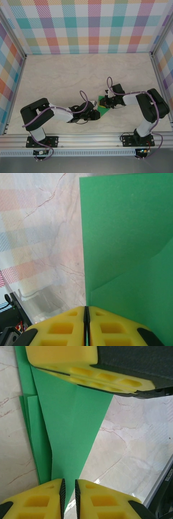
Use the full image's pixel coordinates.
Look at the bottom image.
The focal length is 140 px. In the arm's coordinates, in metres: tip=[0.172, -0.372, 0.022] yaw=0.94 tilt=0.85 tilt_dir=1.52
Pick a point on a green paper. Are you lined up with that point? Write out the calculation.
Green paper: pixel (70, 428)
Where the gripper would land if lowered straight down: (62, 483)
Error right in the image: about 0.004 m
Error up in the image: about 0.038 m
Image right, in the arm's axes = (cos(yaw), sin(yaw)) = (cos(0.94), sin(0.94)) = (0.590, 0.808)
Image up, in the arm's axes = (-sin(yaw), cos(yaw)) = (-0.808, 0.590)
Move = error right * image right + error up * image up = 0.004 * (0.590, 0.808) + 0.038 * (-0.808, 0.590) = (-0.028, 0.026) m
Target = tip + move = (0.172, -0.372) + (-0.028, 0.026) = (0.144, -0.346) m
Length of the move = sqrt((-0.028)^2 + 0.026^2) = 0.038 m
Lined up (within 0.02 m)? 0.038 >= 0.02, so no
